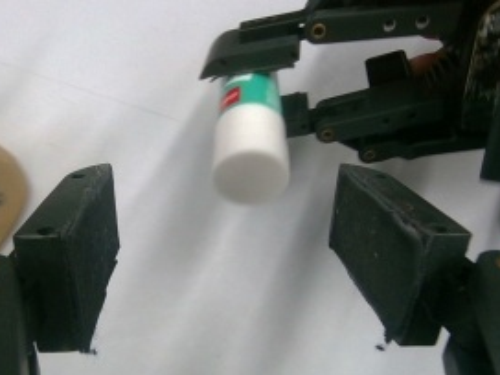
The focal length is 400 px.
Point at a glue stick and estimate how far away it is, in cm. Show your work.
Location: (254, 107)
Endpoints: (215, 138), (285, 138)
Span in the image = 285 − 215 = 70 px
Actual span ≈ 2.5 cm
Depth = focal length × actual span ÷ span in the image = 400 × 2.5 ÷ 70 = 14.3 cm
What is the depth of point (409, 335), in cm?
8.2
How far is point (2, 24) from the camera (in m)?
0.291
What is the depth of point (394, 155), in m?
0.179
